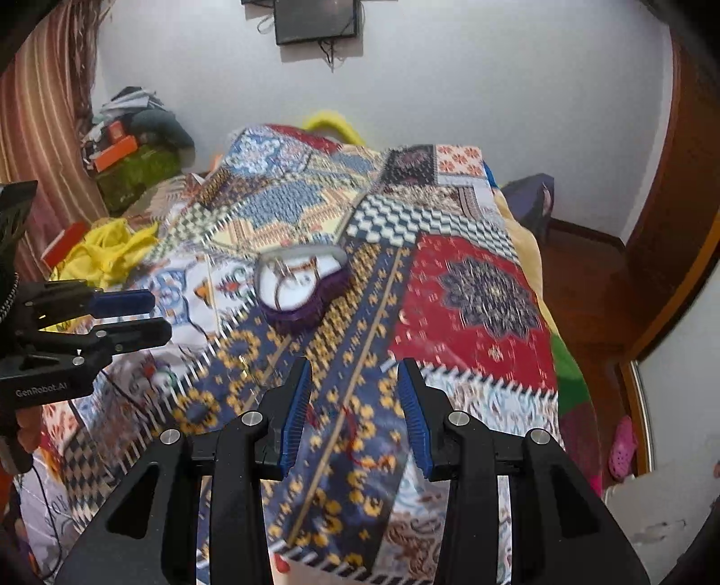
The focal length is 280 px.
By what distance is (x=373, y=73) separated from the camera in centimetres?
99.1

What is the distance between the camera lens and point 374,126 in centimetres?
120.1

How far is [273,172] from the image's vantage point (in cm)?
57.8

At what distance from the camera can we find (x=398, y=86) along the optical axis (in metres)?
1.022

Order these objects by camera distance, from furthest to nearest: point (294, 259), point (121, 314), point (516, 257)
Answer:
point (516, 257), point (294, 259), point (121, 314)

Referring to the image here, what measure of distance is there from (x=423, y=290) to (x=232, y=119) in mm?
1583

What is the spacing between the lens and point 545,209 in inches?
40.73

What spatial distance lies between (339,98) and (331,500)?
4.839 ft

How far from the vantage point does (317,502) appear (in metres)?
0.139

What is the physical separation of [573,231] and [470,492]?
195.8 cm

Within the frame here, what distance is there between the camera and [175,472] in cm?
5.1

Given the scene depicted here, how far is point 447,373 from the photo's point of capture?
0.195 metres

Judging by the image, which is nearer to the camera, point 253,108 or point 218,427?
point 218,427

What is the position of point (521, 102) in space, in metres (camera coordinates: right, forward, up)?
(0.829, 0.907, 0.951)

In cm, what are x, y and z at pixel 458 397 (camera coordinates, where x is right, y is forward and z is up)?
(7.7, 17.9, -7.1)

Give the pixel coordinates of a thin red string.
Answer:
(357, 463)

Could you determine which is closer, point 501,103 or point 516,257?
point 516,257

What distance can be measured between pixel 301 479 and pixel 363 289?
183 mm
